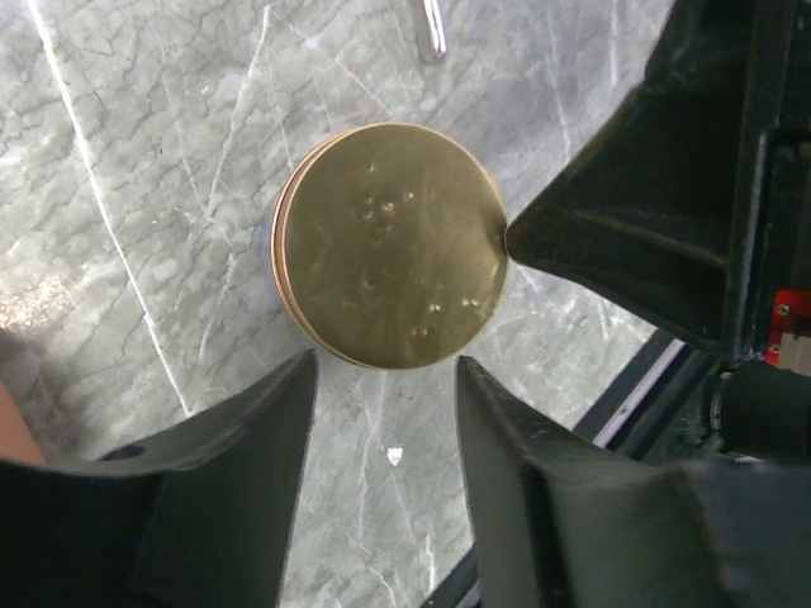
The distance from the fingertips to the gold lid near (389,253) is 4 centimetres.
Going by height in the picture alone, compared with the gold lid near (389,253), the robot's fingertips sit lower.
